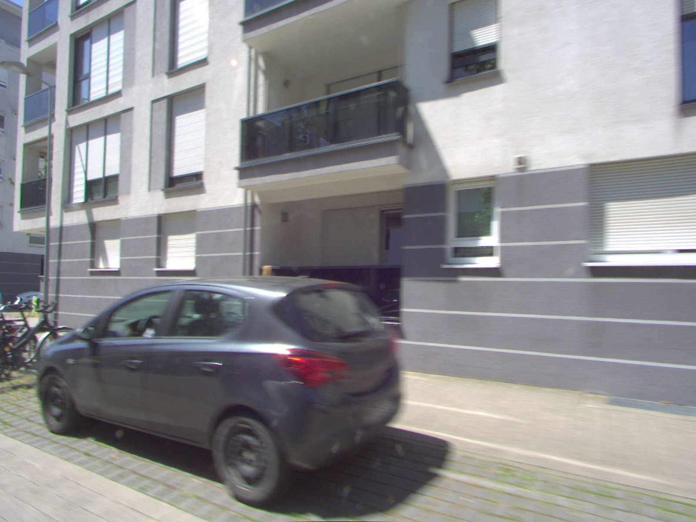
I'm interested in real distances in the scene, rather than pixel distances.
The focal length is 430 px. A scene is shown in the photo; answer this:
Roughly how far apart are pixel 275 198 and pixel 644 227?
6.18 meters

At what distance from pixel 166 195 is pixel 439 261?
7077 millimetres

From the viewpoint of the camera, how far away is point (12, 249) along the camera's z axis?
26.9 metres

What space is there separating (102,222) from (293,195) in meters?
6.92

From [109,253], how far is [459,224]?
969 cm

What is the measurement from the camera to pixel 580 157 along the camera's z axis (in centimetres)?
599

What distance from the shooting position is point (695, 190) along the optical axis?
5.46m

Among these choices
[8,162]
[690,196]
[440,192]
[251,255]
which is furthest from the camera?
[8,162]

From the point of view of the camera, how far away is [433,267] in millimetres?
6907

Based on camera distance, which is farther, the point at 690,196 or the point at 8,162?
the point at 8,162

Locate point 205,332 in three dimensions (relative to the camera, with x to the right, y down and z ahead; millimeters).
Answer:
(-1208, 583, 3592)

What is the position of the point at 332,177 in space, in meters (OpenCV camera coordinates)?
(-0.27, -1.43, 7.64)

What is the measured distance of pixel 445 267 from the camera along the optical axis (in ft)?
22.3

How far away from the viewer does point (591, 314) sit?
18.9ft

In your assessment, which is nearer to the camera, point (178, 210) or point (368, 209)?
point (368, 209)

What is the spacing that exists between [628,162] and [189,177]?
347 inches

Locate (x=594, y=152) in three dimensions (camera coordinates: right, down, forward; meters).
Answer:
(3.34, -1.41, 5.90)

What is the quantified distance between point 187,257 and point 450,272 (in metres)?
6.44

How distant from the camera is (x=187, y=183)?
10.3 metres

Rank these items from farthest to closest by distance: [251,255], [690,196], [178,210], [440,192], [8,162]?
[8,162], [178,210], [251,255], [440,192], [690,196]

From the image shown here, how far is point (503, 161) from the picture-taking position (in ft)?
21.3

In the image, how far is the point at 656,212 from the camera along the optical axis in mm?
5666

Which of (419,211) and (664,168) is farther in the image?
(419,211)
